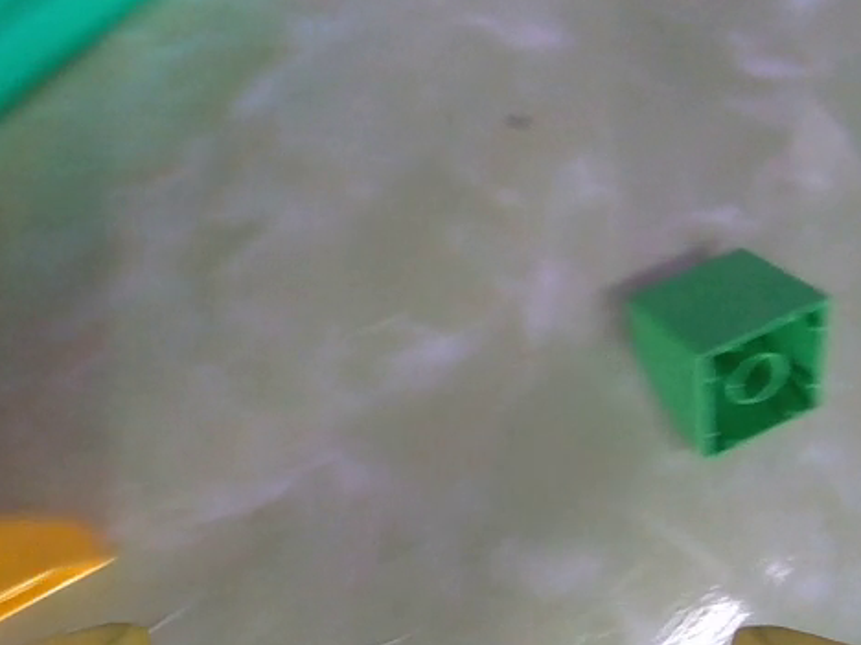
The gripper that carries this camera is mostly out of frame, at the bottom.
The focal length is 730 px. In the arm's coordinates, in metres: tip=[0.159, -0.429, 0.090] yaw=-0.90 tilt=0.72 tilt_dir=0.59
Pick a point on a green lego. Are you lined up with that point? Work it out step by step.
Green lego: at (727, 335)
Spot straight below the gripper: (415, 583)
Gap right in the image ≈ 0.062 m
Gap up in the image ≈ 0.053 m
Image right, in the arm's axes = (cos(yaw), sin(yaw)) = (cos(-0.90), sin(-0.90)) = (0.622, -0.783)
Image up, in the arm's axes = (-sin(yaw), cos(yaw)) = (0.783, 0.622)
Move = gap right · image right + gap up · image up = 0.062 · (0.622, -0.783) + 0.053 · (0.783, 0.622) = (0.080, -0.016) m
Goal = tip + move = (0.159, -0.429) + (0.080, -0.016) = (0.239, -0.445) m
Distance to move = √(0.080² + (-0.016)²) = 0.082 m
Lined up (within 0.02 m)? 0.082 ≥ 0.02, so no
